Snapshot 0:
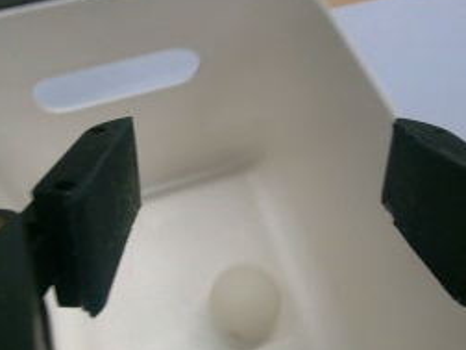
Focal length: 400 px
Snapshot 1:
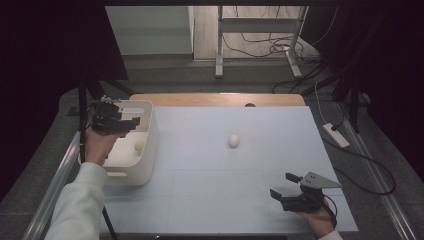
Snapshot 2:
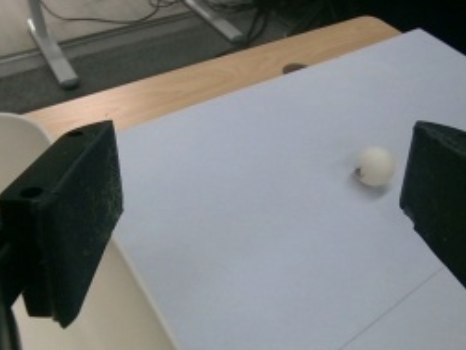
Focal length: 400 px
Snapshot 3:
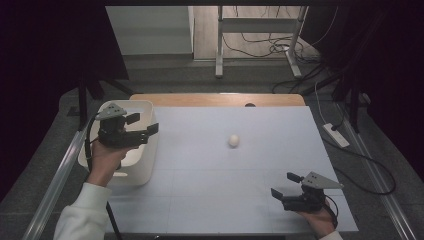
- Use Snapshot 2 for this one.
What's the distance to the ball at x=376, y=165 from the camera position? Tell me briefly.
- Somewhere near 39 cm.
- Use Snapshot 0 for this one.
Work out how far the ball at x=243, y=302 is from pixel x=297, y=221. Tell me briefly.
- Roughly 6 cm in a straight line.
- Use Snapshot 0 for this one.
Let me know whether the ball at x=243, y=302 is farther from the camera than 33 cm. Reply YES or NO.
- NO
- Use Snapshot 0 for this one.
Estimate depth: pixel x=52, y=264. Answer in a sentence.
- That's 8 cm.
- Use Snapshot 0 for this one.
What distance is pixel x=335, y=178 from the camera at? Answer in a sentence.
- That's 20 cm.
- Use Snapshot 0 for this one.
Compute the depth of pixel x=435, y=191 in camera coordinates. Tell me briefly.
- Close to 9 cm.
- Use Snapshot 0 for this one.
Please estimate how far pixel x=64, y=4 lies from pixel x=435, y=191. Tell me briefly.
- roughly 15 cm
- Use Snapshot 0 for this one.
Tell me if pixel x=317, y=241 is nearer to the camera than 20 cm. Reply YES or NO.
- NO
